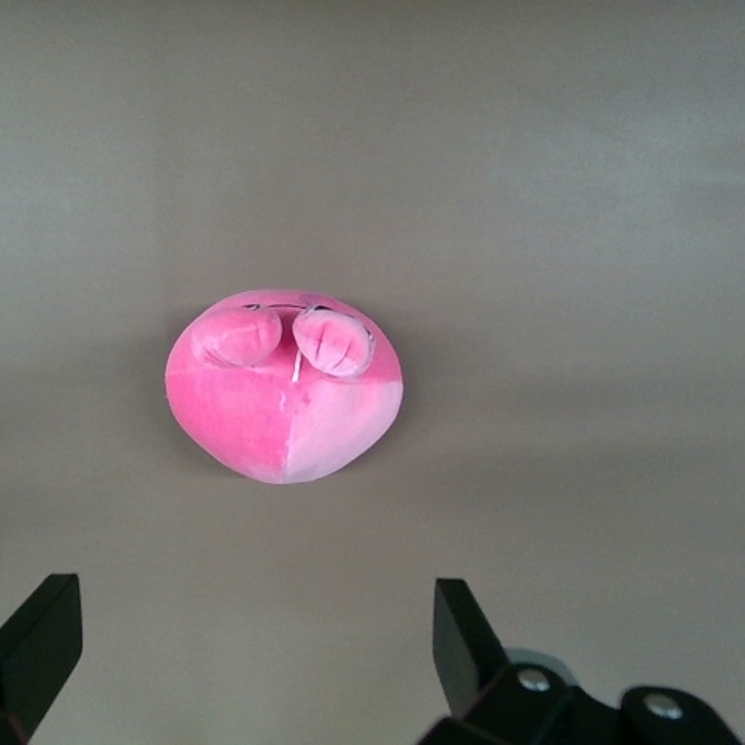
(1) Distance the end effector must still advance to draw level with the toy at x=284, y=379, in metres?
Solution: Still 0.246 metres.
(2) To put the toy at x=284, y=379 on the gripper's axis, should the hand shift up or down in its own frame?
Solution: Move up.
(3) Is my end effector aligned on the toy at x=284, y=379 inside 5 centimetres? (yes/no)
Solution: Yes.
